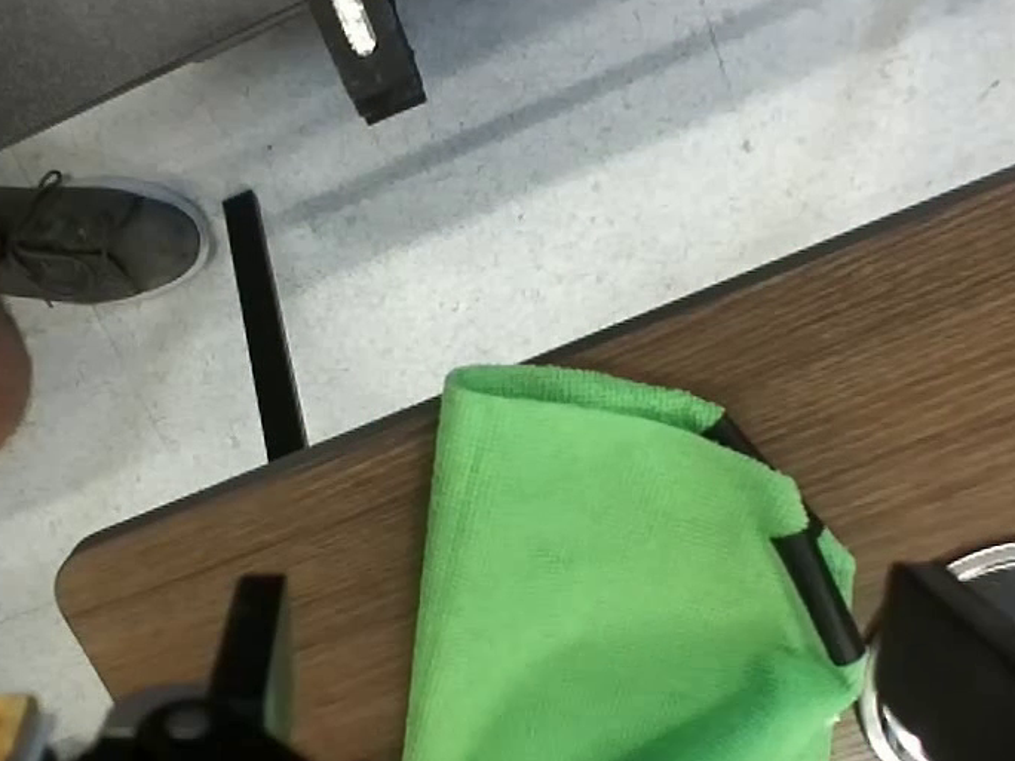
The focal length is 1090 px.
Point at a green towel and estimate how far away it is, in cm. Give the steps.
Position in the image: (626, 702)
Opposite edges: (421, 602), (821, 645)
Apparent size = √((821 − 421)² + (645 − 602)²) = 402 px
Actual size ≈ 13.2 cm
Depth = focal length × actual size / apparent size = 1090 × 13.2 / 402 = 35.8 cm
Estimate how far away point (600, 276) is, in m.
1.007
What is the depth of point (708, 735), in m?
0.361
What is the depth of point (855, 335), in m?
0.323
